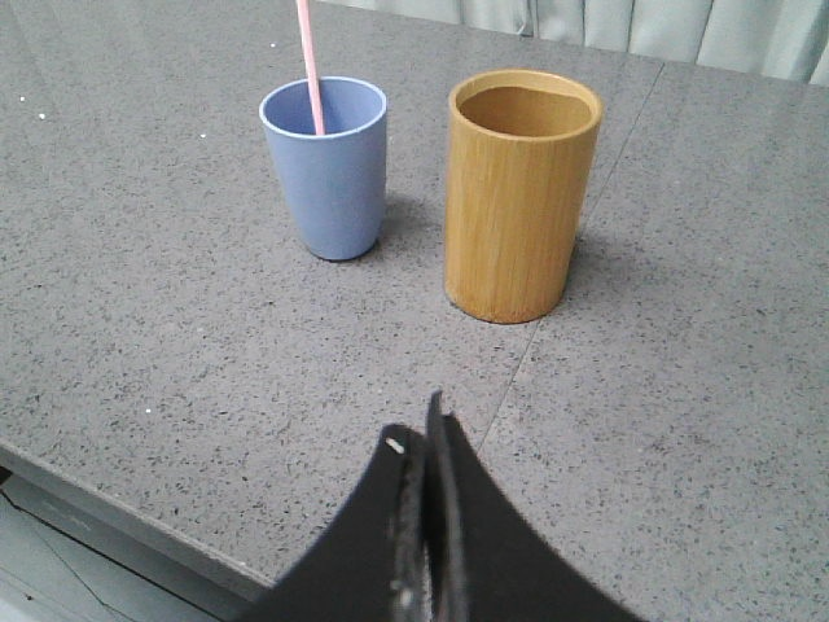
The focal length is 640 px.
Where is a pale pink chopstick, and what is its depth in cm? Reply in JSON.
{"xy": [303, 29], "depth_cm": 40.5}
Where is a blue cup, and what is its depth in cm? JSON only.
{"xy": [332, 174], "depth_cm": 38.4}
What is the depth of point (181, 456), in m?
0.337
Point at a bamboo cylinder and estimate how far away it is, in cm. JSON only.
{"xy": [522, 123], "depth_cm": 38.4}
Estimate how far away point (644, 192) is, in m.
0.507
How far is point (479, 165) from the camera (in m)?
0.333
